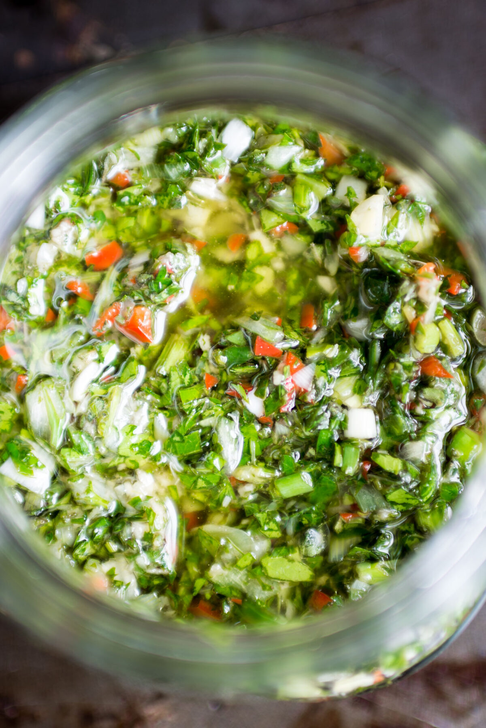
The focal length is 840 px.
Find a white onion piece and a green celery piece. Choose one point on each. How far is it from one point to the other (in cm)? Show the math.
White onion piece: pixel (238, 538), depth ~ 13.9 cm
Green celery piece: pixel (47, 413), depth ~ 14.0 cm
Gap across the image ~ 3.8 cm
Depth gap = 14.0 - 13.9 = 0.1 cm
Total distance = sqrt(gap across the image**2 + depth gap**2) = sqrt(3.8**2 + 0.1**2) = 3.8 cm
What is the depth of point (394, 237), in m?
0.138
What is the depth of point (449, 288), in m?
0.138
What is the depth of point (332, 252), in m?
0.141
